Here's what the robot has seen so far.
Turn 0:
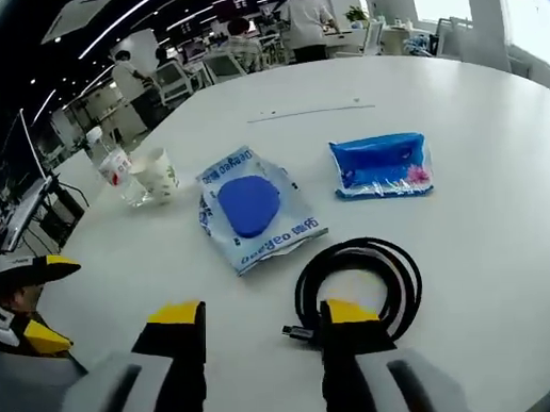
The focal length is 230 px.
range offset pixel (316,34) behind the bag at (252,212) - 1.631 meters
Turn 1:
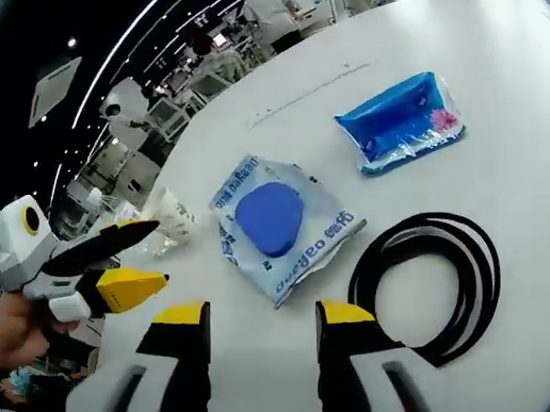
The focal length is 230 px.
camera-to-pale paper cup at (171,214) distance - 0.306 meters
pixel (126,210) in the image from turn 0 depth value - 0.393 meters
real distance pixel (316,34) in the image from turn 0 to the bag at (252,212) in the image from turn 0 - 2.532 meters
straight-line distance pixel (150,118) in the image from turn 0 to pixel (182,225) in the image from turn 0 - 3.581 meters
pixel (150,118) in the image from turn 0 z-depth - 3.028 meters
